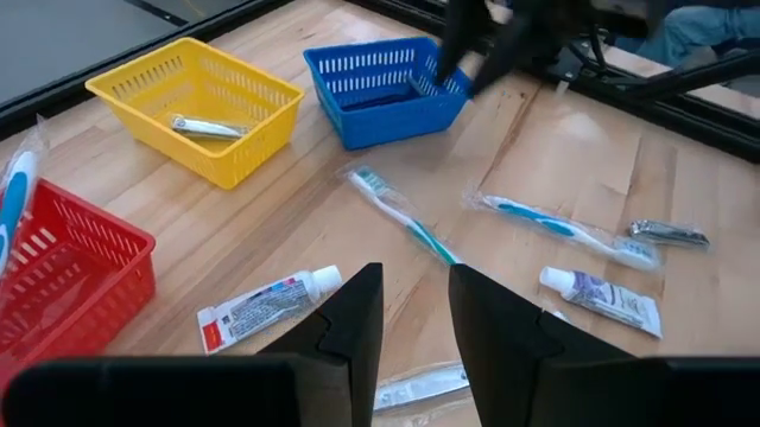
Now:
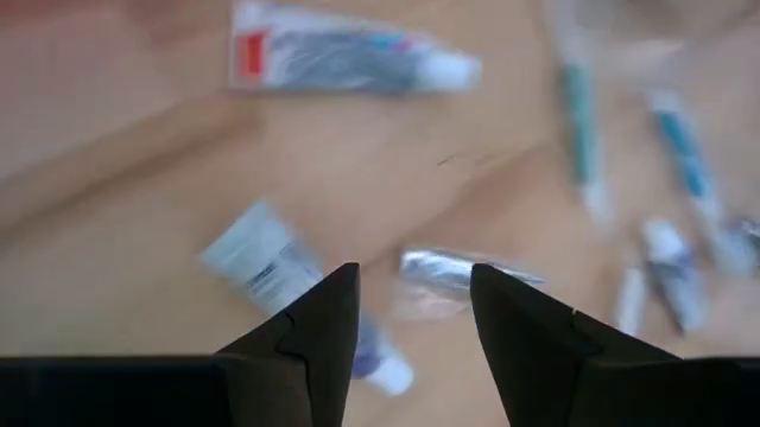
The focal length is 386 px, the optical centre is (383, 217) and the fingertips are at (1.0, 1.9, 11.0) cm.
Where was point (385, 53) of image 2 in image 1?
[282, 291]
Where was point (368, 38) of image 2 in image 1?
[271, 287]
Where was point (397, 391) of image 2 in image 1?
out of view
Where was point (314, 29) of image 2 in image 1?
[241, 301]
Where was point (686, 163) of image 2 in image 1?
[544, 223]
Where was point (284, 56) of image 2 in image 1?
[230, 324]
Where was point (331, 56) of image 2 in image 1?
[255, 309]
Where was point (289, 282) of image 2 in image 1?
out of view
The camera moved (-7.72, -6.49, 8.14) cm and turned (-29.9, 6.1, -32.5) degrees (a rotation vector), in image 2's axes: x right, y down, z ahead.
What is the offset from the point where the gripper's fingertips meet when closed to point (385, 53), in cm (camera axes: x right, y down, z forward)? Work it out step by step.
In image 1: (282, 291)
Lens distortion: small
Without the rotation = (282, 291) rotated by (29.9, -6.1, 32.5) degrees = (262, 4)
Disparity in x = 262 − 385 = -123 px
Pixels from centre = 262 − 383 = -121 px
Depth = (focal length × move right − pixels from centre × move ahead) ÷ disparity = (386 × (-7.72) − (-121) × 8.14) ÷ (-123) = (-2979.92 − (-984.94)) ÷ (-123) = -1994.98 ÷ (-123) = 16.2 cm
Right of the camera = (x − centre x) × depth ÷ focal length = (385 − 383) × 16.2 ÷ 386 = 0.1 cm
Down from the camera = (y − centre y) × depth ÷ focal length = (53 − 217) × 16.2 ÷ 386 = -6.9 cm
Offset = (right, down, depth) − fingertips = (0.1, -6.9, 16.2) − (1.0, 1.9, 11.0) = (-0.9, -8.8, 5.2) cm
Would closing now pinch that exact spot? no
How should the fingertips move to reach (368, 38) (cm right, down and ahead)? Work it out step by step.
In image 1: (271, 287)
Lens distortion: small
Without the rotation = (271, 287) rotated by (29.9, -6.1, 32.5) degrees = (252, -8)
Disparity in x = 252 − 368 = -116 px
Pixels from centre = 252 − 383 = -131 px
Depth = (focal length × move right − pixels from centre × move ahead) ÷ disparity = (386 × (-7.72) − (-131) × 8.14) ÷ (-116) = (-2979.92 − (-1066.34)) ÷ (-116) = -1913.58 ÷ (-116) = 16.5 cm
Right of the camera = (x − centre x) × depth ÷ focal length = (368 − 383) × 16.5 ÷ 386 = -0.6 cm
Down from the camera = (y − centre y) × depth ÷ focal length = (38 − 217) × 16.5 ÷ 386 = -7.7 cm
Offset = (right, down, depth) − fingertips = (-0.6, -7.7, 16.5) − (1.0, 1.9, 11.0) = (-1.6, -9.6, 5.5) cm
Would closing now pinch that exact spot? no
